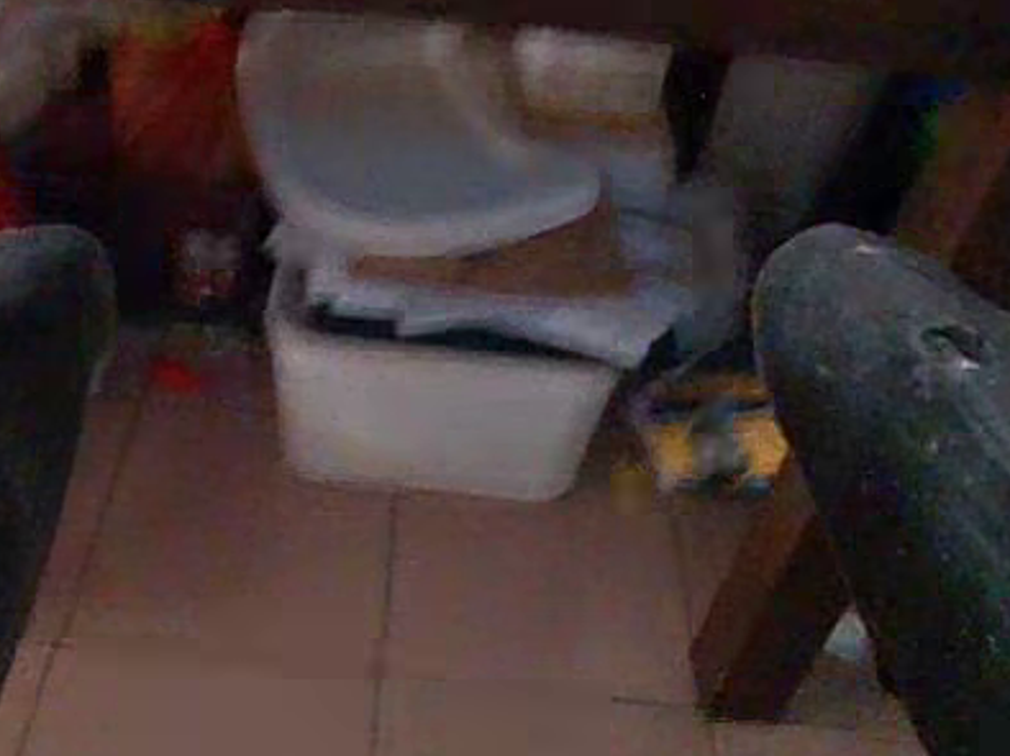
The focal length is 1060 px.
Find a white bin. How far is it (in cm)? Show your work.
Location: (372, 413)
Endpoints: (276, 365), (579, 459)
Size in pixels = √((579 - 276)² + (459 - 365)²) = 317 px
Real size ≈ 28.7 cm
Distance = focal length · real size / size in pixels = 1060 · 28.7 / 317 = 96.0 cm
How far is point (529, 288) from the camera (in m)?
0.864
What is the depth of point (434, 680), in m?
0.870
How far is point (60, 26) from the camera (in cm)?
101.9
